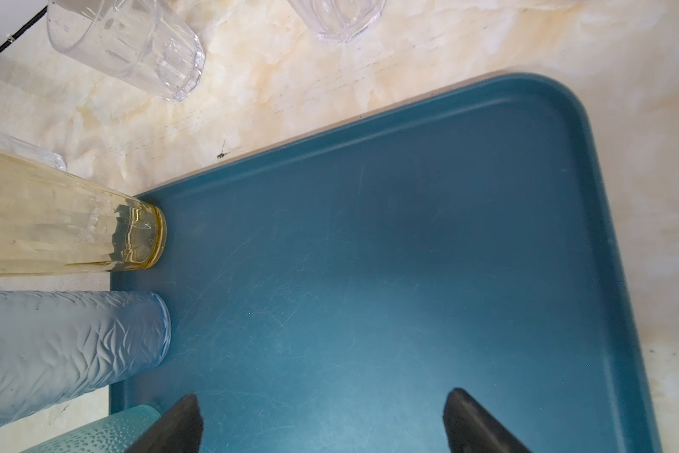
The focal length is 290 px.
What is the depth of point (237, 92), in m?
0.26
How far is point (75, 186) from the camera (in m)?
0.21
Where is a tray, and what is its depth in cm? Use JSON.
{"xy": [412, 265], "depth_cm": 18.0}
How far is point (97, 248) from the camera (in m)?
0.23
